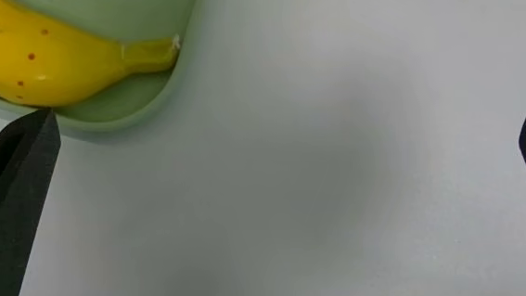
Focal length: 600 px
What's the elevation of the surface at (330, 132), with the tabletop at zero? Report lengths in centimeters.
0.0 centimeters.
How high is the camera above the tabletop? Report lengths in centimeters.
23.0 centimeters.
